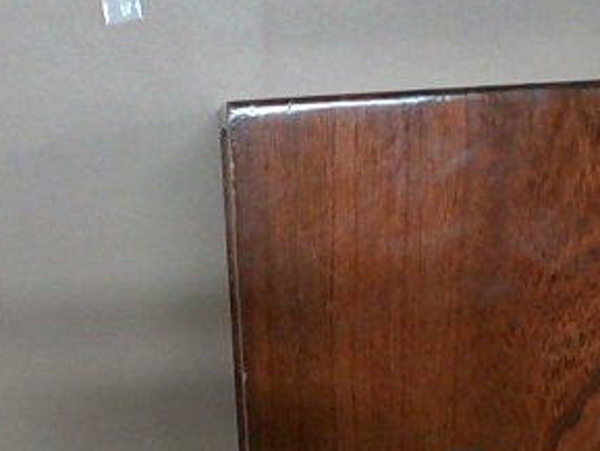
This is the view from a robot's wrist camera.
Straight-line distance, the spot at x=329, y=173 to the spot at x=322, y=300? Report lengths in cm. Approximately 5.2 centimetres.
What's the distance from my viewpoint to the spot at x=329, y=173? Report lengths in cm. The camera is 32.7 centimetres from the spot at x=329, y=173.
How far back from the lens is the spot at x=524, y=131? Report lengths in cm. Its depth is about 33.6 centimetres.
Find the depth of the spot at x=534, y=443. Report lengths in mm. Around 354 millimetres.
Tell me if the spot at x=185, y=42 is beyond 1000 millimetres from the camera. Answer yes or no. No.
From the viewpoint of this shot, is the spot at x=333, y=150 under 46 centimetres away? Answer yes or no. Yes.
